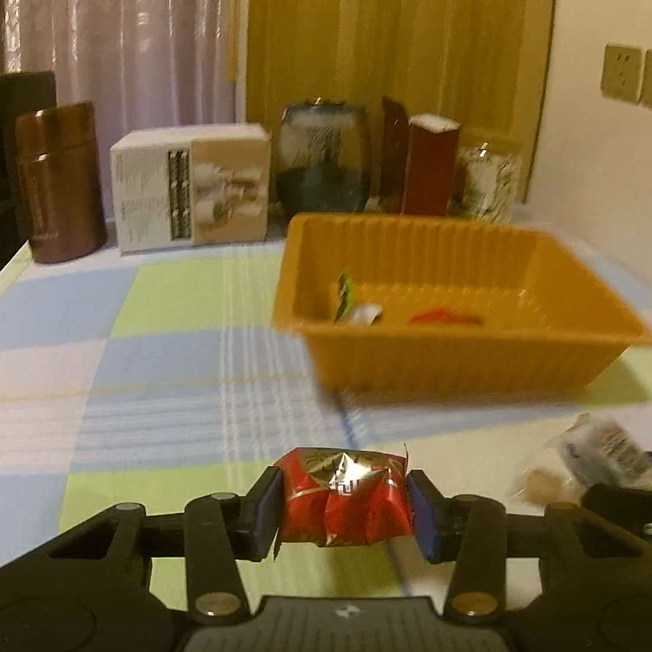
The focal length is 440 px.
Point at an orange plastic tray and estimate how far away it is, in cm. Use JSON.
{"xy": [453, 359], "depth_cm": 27.9}
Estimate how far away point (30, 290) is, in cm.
40.1
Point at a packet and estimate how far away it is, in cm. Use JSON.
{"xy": [600, 453], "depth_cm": 17.0}
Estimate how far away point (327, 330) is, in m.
0.248
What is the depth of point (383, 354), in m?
0.274
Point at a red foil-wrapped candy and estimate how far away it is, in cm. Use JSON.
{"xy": [347, 500], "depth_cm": 13.7}
